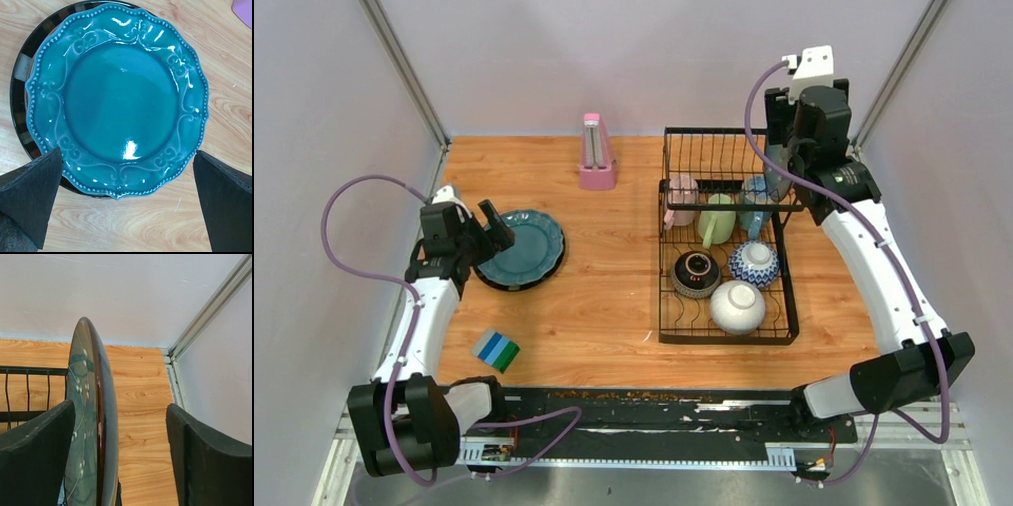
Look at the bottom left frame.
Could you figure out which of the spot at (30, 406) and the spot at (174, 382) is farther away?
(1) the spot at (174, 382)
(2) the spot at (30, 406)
(1)

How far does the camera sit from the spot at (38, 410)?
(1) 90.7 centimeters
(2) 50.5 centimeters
(2)

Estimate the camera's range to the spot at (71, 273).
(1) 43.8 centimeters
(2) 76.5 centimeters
(1)

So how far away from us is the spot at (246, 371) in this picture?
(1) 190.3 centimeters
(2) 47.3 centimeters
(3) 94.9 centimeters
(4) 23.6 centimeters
(2)

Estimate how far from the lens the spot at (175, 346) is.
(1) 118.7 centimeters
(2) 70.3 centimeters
(2)

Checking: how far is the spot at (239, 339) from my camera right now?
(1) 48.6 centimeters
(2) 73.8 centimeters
(1)

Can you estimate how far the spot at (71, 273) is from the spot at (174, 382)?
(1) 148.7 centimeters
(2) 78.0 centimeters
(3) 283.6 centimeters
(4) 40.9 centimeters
(4)

